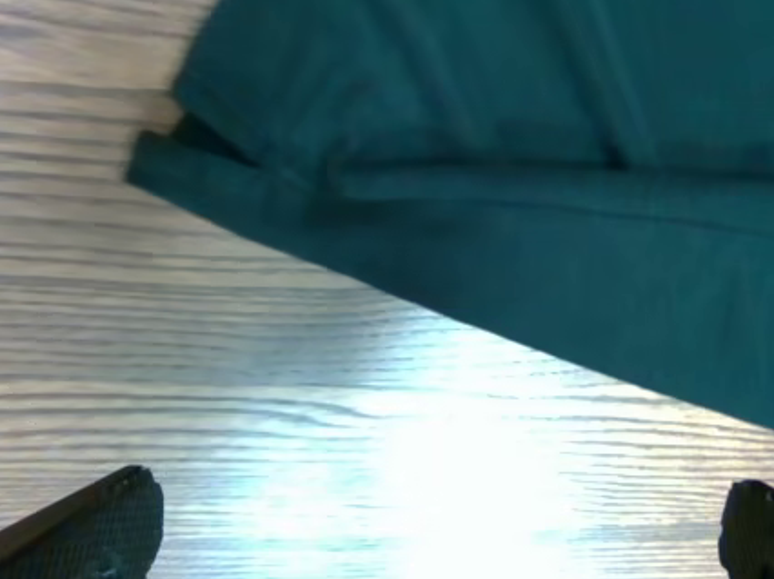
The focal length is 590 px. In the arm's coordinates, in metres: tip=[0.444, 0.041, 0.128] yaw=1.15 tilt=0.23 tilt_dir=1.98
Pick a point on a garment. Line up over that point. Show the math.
Garment: at (667, 164)
Where the gripper would land: (388, 279)
Error right in the image ≈ 0.109 m
Error up in the image ≈ 0.042 m
Image right, in the arm's axes = (cos(yaw), sin(yaw)) = (cos(1.15), sin(1.15)) = (0.408, 0.913)
Image up, in the arm's axes = (-sin(yaw), cos(yaw)) = (-0.913, 0.408)
Move = error right * image right + error up * image up = 0.109 * (0.408, 0.913) + 0.042 * (-0.913, 0.408) = (0.006, 0.117) m
Target = tip + move = (0.444, 0.041) + (0.006, 0.117) = (0.450, 0.158) m
Length of the move = sqrt(0.006^2 + 0.117^2) = 0.117 m
Lined up to begin with (within 0.02 m)? 0.117 >= 0.02, so no
